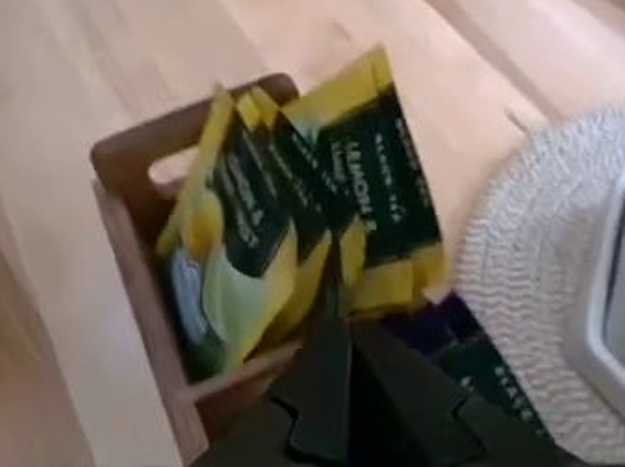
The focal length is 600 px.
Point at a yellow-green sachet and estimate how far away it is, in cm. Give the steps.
Position in the image: (347, 115)
Opposite edges: (333, 78), (409, 307)
Apparent span = √((409 − 333)² + (307 − 78)²) = 241 px
Real span ≈ 6.6 cm
Distance from the camera = focal length × real span / apparent span = 600 × 6.6 / 241 = 16.4 cm
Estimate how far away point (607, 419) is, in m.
0.188
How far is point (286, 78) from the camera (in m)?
0.189
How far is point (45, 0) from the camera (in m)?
0.323
